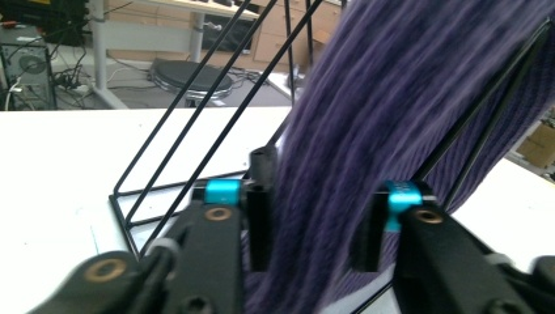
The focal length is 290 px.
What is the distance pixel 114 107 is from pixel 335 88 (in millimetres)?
1670

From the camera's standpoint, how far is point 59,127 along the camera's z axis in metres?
0.272

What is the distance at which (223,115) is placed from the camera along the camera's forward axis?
0.387 metres

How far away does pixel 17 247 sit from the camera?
16.6 cm

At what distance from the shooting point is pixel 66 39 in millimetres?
2192

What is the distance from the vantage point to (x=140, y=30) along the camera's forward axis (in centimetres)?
160.9

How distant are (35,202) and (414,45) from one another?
0.243 metres

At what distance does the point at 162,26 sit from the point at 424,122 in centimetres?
193.9

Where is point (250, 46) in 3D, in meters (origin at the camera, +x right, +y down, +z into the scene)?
(-0.272, -1.099, 2.827)

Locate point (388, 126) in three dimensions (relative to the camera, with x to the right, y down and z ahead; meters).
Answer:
(0.030, -0.008, 0.078)

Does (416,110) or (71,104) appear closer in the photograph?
(416,110)

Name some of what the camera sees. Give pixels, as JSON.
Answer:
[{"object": "wire stand", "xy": [183, 131]}]

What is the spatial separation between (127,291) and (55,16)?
9.207ft

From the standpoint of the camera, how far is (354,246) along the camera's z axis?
9.0 cm

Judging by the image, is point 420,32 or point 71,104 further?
point 71,104

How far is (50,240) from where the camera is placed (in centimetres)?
17.5

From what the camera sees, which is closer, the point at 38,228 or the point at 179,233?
the point at 179,233

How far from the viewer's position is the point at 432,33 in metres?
0.072
